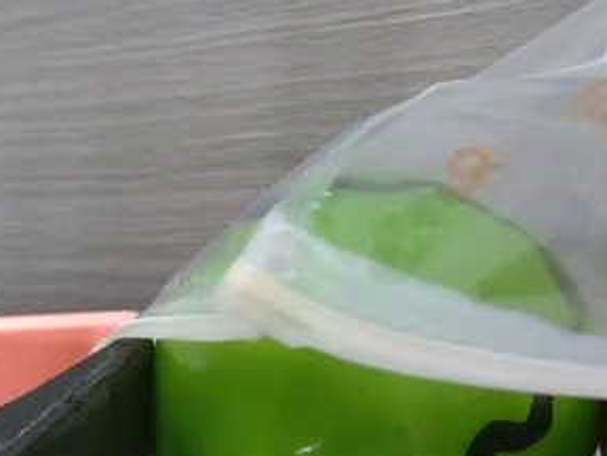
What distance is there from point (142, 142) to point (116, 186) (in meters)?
0.03

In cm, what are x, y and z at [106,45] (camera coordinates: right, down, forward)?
(-10.4, -9.7, 45.9)

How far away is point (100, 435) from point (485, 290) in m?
0.06

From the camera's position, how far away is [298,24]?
1.312 feet

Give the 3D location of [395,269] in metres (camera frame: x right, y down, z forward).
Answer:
(0.014, 0.006, 0.126)

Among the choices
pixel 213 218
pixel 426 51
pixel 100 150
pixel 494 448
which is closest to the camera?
pixel 494 448

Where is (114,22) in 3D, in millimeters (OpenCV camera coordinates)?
(-99, -109, 458)

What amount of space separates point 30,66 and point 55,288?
129 mm

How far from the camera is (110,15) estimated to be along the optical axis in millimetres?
460

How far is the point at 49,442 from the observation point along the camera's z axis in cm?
10.4

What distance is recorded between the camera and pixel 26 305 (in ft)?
1.50

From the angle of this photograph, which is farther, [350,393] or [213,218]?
[213,218]

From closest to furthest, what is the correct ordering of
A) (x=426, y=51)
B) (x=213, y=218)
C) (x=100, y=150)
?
1. (x=426, y=51)
2. (x=213, y=218)
3. (x=100, y=150)

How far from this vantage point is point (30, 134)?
476 mm

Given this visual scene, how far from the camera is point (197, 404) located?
4.94 inches

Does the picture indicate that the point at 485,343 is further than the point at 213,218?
No

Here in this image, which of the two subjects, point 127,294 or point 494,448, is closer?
point 494,448

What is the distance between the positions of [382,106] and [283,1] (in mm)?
79

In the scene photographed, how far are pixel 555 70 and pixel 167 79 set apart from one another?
0.655 feet

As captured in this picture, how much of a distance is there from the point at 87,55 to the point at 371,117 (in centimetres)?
17.8

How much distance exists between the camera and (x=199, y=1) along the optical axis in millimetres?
432

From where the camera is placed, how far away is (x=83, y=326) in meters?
0.33

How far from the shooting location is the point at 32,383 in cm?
37.7
